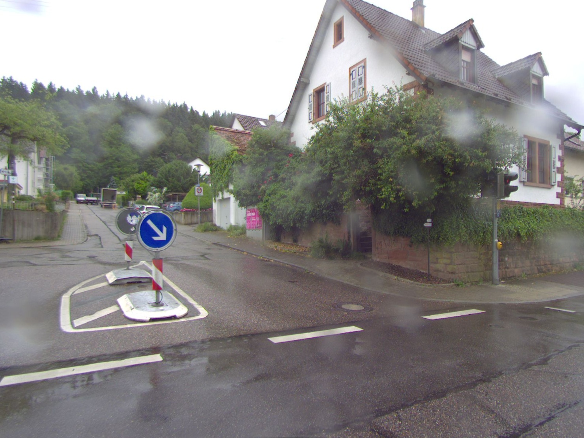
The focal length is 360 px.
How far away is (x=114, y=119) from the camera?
5.55m

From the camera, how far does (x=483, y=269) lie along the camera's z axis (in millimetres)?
10325

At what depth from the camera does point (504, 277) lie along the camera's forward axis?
10491 millimetres

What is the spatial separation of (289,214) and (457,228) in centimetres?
713

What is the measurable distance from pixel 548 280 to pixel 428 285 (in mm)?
3754

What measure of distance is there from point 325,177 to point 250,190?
818cm

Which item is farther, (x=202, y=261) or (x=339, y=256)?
(x=339, y=256)

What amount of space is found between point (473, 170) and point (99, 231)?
898 centimetres

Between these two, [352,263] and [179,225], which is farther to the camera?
[352,263]

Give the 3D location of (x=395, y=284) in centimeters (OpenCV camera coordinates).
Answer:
(256, 156, 887)

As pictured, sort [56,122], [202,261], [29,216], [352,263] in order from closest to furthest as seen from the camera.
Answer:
[202,261] → [352,263] → [29,216] → [56,122]

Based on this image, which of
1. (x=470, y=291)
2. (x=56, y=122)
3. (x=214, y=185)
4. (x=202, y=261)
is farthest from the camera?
(x=214, y=185)

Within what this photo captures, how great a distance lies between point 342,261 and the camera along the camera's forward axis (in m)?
11.7

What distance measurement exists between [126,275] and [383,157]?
6.55 metres

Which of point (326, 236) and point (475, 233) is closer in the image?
point (475, 233)

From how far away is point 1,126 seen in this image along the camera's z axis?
2007cm

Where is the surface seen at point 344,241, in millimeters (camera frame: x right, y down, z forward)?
(1906, 779, 12999)

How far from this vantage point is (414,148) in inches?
339

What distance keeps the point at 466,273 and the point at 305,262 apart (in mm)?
4719

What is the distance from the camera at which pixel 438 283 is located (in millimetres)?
9281

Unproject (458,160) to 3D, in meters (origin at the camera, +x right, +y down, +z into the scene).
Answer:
(4.23, -1.43, 9.14)

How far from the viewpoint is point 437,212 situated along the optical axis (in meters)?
9.88

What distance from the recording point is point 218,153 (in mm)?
24261
